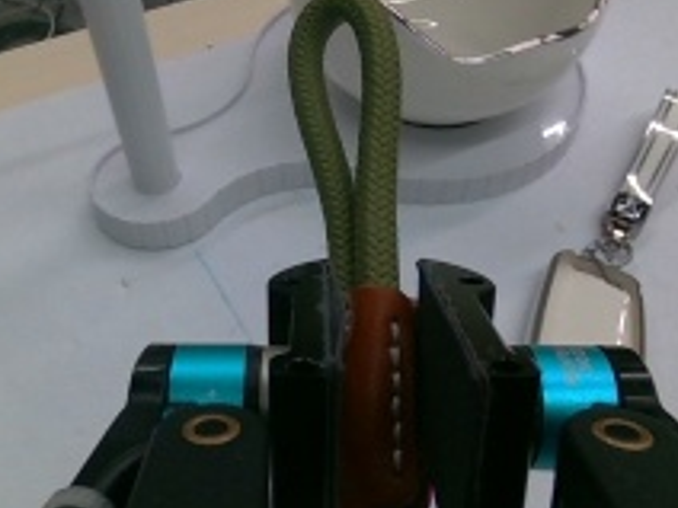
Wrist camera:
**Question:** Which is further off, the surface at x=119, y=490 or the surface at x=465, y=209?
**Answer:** The surface at x=465, y=209.

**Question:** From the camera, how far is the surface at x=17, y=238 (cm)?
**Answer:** Around 29.3 cm.

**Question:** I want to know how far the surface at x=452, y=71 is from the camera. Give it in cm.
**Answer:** Around 26.9 cm.

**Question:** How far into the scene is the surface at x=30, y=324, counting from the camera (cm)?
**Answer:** Around 26.5 cm.

